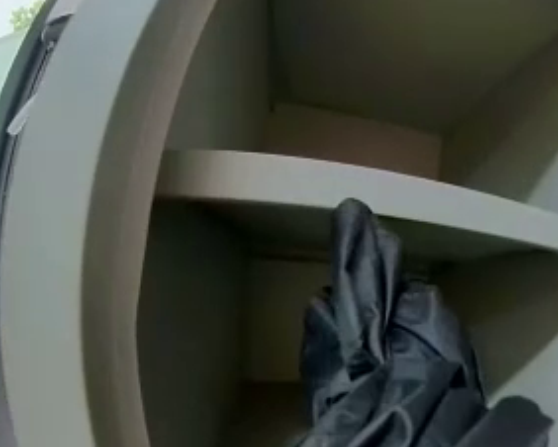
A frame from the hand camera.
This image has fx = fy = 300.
point-to-point distance the inner shelf at (390, 210)–the surface at (400, 117) (inches): 16.6
point-to-point distance the surface at (323, 194)–the surface at (317, 58) (inches): 12.8
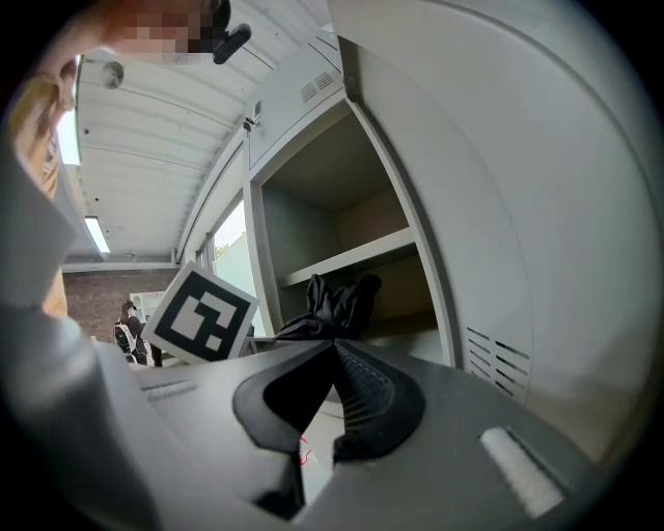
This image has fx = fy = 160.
point-to-point distance the surface at (213, 330)–the surface at (276, 231) (inches): 10.0
point-to-point distance the surface at (248, 282)–the surface at (434, 214) (inches): 76.5
